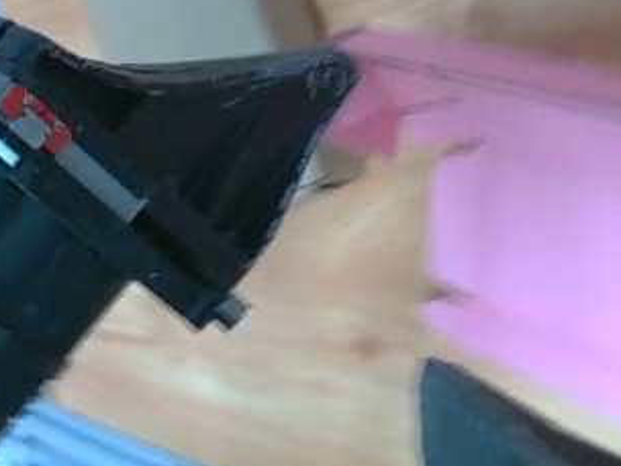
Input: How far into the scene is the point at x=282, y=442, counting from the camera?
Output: I'd estimate 53.4 centimetres.
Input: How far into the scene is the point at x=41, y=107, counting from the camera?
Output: I'd estimate 20.9 centimetres.
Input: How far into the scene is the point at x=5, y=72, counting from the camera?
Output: I'd estimate 21.1 centimetres.
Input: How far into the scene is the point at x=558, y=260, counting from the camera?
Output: I'd estimate 38.2 centimetres.
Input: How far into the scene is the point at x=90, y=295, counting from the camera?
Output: I'd estimate 23.9 centimetres.
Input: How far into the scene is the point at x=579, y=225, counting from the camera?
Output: I'd estimate 37.2 centimetres.
